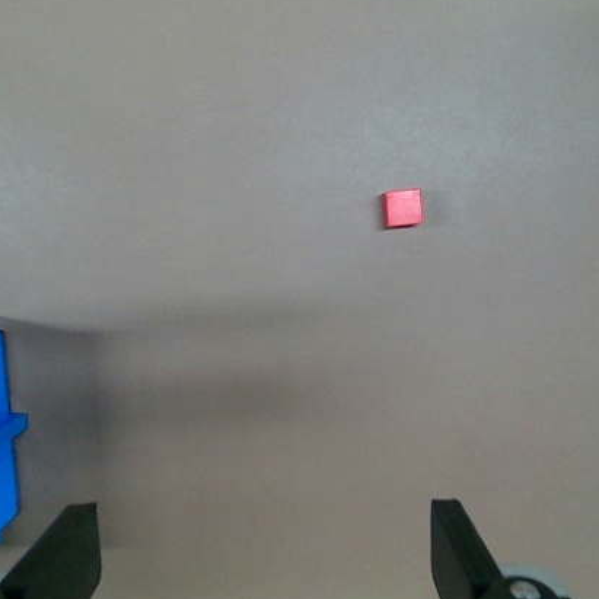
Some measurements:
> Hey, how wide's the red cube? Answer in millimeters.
41 mm
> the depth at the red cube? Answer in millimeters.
564 mm
